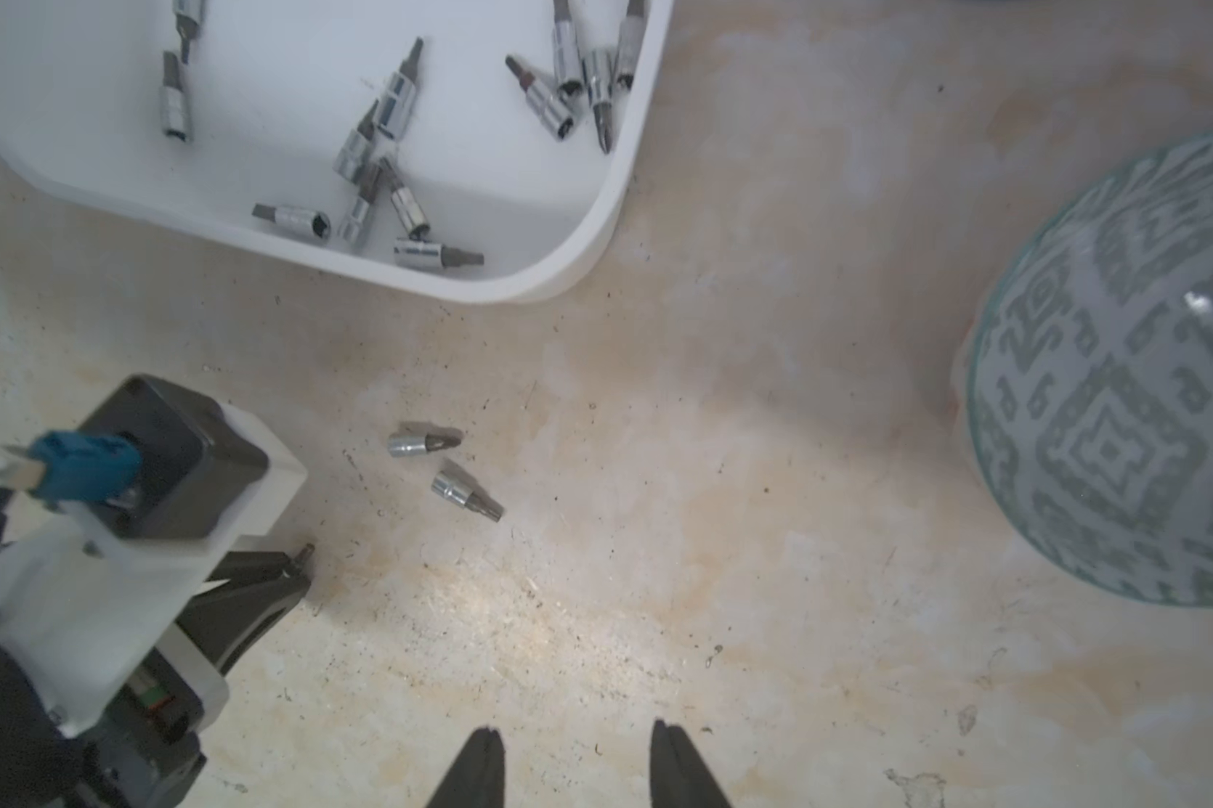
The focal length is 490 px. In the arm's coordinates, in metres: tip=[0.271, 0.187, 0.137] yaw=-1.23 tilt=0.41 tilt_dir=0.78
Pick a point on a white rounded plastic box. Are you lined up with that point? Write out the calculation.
White rounded plastic box: at (294, 59)
Spot straight below the gripper: (633, 544)
Error right in the picture ~ -0.155 m
Error up in the picture ~ 0.203 m
Picture right, in the arm's axes = (cos(yaw), sin(yaw)) = (cos(-1.23), sin(-1.23)) = (0.334, -0.942)
Picture up, in the arm's axes = (-sin(yaw), cos(yaw)) = (0.942, 0.334)
Move = error right * picture right + error up * picture up = -0.155 * (0.334, -0.942) + 0.203 * (0.942, 0.334) = (0.139, 0.214) m
Goal = tip + move = (0.271, 0.187) + (0.139, 0.214) = (0.410, 0.401) m
Distance to move = sqrt(0.139**2 + 0.214**2) = 0.255 m
Lined up (within 0.02 m)? 0.255 >= 0.02, so no
